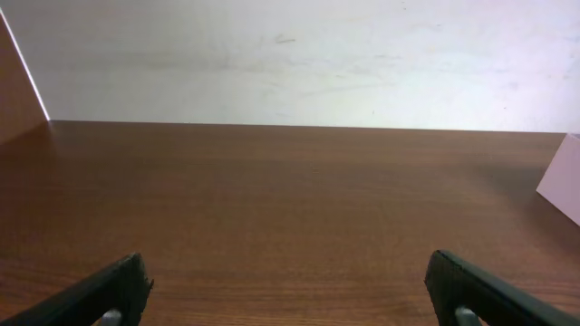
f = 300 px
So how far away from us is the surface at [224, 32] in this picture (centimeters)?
Its depth is about 53.9 centimeters.
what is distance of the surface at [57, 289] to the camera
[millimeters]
Depth: 281 millimeters.
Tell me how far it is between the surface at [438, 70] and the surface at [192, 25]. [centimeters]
46.9 centimeters
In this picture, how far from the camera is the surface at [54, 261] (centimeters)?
The camera is 31.1 centimeters from the surface at [54, 261].
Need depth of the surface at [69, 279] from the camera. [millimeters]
Close to 291 millimeters.
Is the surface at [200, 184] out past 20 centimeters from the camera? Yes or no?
yes
